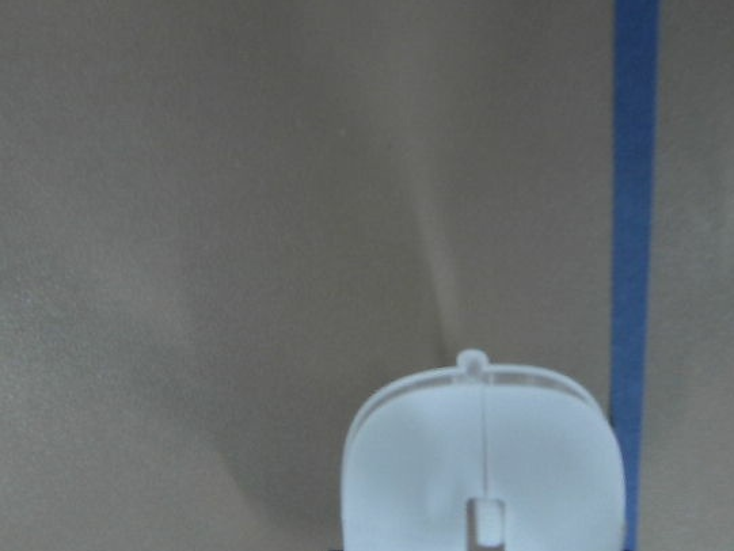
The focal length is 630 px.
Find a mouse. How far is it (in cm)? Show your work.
Location: (478, 459)
Opposite edges: (343, 455), (620, 455)
Apparent size = 620 - 343 = 277 px
Actual size ~ 5.6 cm
Depth = focal length * actual size / apparent size = 630 * 5.6 / 277 = 12.7 cm
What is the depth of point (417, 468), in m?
0.12
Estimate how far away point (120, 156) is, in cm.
13.8
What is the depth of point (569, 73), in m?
0.14
